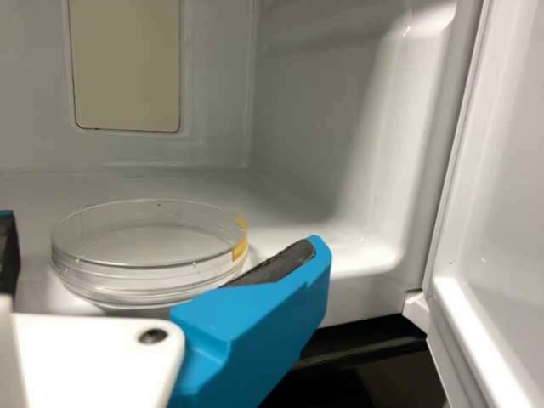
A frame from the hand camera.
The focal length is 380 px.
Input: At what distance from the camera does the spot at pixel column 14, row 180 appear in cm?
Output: 35.5
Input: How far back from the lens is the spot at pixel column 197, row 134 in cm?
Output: 42.5
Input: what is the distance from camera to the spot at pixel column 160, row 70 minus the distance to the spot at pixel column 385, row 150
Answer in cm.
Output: 16.5
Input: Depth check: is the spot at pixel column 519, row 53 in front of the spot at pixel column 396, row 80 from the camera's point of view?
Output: yes
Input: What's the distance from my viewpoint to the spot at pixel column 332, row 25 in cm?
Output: 28.1
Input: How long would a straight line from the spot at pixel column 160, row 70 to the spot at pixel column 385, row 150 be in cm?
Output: 26.6
